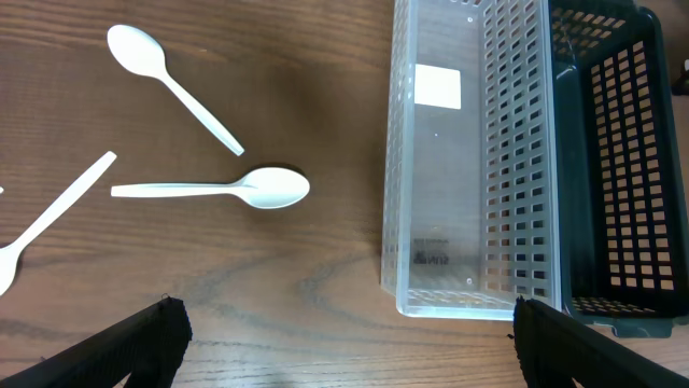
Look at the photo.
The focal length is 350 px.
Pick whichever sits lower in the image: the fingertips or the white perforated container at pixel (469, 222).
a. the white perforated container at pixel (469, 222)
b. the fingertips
b. the fingertips
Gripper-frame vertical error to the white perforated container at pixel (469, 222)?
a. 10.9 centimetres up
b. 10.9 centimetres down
b. 10.9 centimetres down
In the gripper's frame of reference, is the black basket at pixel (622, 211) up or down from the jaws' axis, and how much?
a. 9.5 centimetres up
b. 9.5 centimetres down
b. 9.5 centimetres down
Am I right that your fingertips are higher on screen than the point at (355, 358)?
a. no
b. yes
b. yes
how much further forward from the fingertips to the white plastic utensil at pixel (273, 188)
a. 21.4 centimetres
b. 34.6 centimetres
a. 21.4 centimetres
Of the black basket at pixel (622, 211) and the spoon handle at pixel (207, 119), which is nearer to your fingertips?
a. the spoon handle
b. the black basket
a. the spoon handle
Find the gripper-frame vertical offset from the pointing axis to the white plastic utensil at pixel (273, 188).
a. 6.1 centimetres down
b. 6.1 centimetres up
a. 6.1 centimetres down
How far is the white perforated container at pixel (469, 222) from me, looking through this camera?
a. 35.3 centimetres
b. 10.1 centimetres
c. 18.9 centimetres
a. 35.3 centimetres
